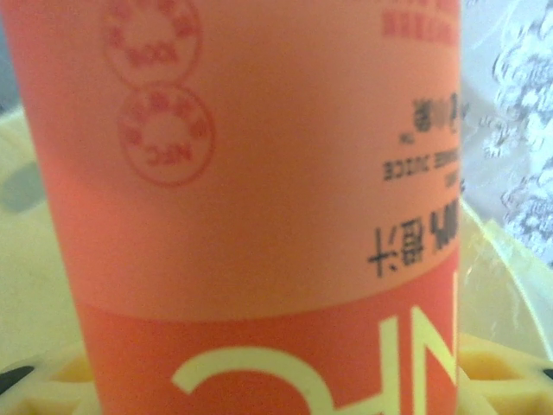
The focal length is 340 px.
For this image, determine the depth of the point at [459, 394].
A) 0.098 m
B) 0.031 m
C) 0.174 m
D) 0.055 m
D
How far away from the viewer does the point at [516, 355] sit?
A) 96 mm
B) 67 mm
B
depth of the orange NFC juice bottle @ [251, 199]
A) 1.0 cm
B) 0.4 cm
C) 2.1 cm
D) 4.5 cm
D
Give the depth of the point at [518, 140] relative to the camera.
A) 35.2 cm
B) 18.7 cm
B
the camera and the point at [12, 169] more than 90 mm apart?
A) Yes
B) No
A
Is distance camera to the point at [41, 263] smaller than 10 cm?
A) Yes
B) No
B
